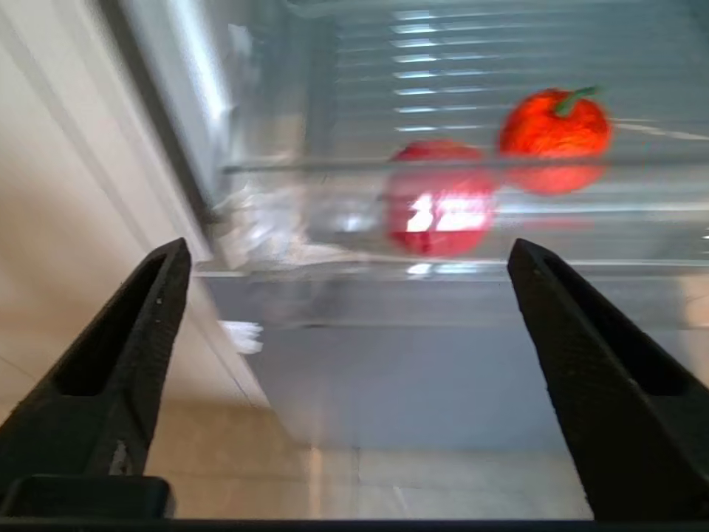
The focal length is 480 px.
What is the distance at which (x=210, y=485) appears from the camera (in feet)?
3.34

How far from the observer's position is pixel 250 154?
0.38 metres

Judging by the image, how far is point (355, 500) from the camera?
1026mm

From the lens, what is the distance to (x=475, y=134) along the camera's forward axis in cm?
41.6

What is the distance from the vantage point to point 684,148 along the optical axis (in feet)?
1.39

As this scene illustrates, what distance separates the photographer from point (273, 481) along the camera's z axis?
1.04 metres

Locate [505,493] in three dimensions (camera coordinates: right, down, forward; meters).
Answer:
(0.312, 0.473, 1.038)

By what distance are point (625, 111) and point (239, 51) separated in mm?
319

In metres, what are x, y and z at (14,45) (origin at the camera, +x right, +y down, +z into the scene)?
(-0.227, -0.147, 0.304)

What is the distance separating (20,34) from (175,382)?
0.67 metres

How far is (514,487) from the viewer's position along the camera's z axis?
1046 mm

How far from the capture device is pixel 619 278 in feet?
1.41

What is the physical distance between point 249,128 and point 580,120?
26.1 centimetres

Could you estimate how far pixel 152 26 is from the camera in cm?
28.7

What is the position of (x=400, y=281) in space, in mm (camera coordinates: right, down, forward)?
(39, 13, 424)
